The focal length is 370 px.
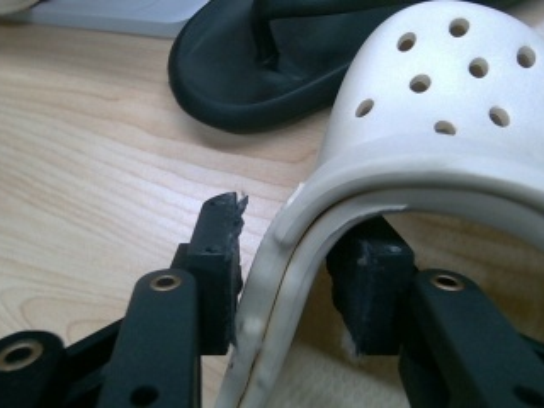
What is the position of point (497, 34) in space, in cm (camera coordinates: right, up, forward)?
(6.4, 4.8, 10.7)

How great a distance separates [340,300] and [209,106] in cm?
13.7

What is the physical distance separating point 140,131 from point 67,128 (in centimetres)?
5.1

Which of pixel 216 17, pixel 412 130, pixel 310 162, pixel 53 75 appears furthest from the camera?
pixel 53 75

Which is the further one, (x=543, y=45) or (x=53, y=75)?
(x=53, y=75)

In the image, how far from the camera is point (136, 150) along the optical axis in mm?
211

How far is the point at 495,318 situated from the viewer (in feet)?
0.21

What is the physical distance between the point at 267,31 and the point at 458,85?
0.13 metres

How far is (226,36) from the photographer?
0.22 m

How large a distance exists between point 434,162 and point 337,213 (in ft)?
0.07

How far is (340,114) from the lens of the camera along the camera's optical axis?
0.334 ft

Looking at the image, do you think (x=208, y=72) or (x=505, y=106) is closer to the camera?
(x=505, y=106)

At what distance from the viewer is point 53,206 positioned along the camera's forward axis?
198mm

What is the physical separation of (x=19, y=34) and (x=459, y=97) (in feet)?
1.07

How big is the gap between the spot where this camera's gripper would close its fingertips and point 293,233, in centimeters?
3.1

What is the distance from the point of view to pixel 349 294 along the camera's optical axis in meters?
0.09

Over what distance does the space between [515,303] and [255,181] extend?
124 mm

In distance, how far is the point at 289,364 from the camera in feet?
0.49

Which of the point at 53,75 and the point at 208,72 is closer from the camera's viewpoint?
the point at 208,72

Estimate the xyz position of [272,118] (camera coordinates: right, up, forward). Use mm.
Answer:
(0, 44, 191)

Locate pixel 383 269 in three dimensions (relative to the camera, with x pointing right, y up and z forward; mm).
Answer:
(22, -13, 75)

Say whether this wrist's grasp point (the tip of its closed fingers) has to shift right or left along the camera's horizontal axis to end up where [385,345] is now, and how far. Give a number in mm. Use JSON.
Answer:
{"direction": "right", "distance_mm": 21}

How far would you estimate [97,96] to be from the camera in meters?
0.24

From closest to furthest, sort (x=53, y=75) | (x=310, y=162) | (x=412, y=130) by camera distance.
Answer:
(x=412, y=130) → (x=310, y=162) → (x=53, y=75)

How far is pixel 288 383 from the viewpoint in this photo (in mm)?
146

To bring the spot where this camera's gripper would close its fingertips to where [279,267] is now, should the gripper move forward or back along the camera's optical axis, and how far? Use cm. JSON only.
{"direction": "back", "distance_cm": 2.8}

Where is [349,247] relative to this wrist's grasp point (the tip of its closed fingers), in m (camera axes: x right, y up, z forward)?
(0.014, -0.003, -0.028)
